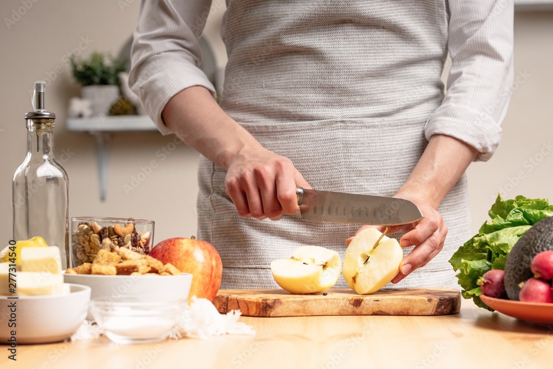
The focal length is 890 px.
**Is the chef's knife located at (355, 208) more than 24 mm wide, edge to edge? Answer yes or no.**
yes

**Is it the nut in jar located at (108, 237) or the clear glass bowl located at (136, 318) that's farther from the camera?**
the nut in jar

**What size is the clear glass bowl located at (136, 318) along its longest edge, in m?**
0.084 m

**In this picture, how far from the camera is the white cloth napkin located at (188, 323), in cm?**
88.7 cm

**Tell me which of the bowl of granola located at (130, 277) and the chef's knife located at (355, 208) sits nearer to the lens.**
the bowl of granola

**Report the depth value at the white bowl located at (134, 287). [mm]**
856 mm

